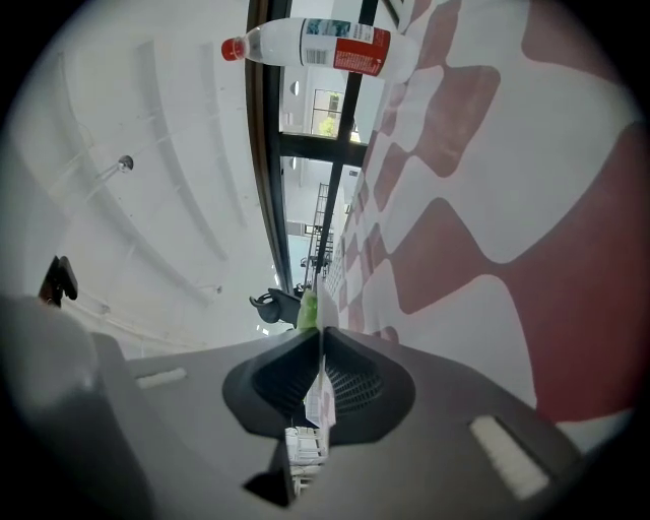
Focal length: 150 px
(1) Estimate how far from the lens the point at x=185, y=229 is. No need to be exact.
Solution: around 2.7 m
(2) Is the point at x=308, y=201 nearer the camera than the point at x=238, y=331, or is it the reverse?
Solution: the point at x=238, y=331
(3) Is the point at x=271, y=230 in excess of 0.25 m from the lens? Answer yes or no.
Solution: yes
(4) Which one is less deep in the scene, the point at x=380, y=167 or the point at x=305, y=234?
Solution: the point at x=380, y=167
(5) Tell me the distance from the viewpoint to the point at x=231, y=144. No need to be exact.
Solution: around 3.2 m
(6) Now find how far the point at x=305, y=234 is from the point at x=380, y=167. No need to be exact.
Solution: around 5.7 m
(7) How far are the point at x=238, y=331 and the point at x=271, y=230 from each other? No need to be exact.
Solution: around 5.2 m
